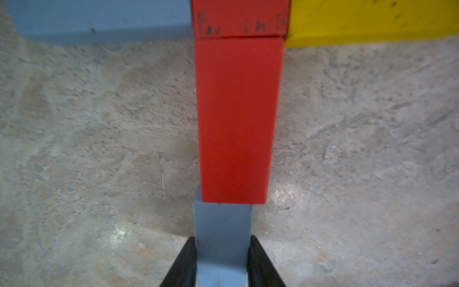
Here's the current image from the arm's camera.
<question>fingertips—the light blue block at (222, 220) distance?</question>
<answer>The light blue block at (222, 220) is 2.6 cm away.</answer>
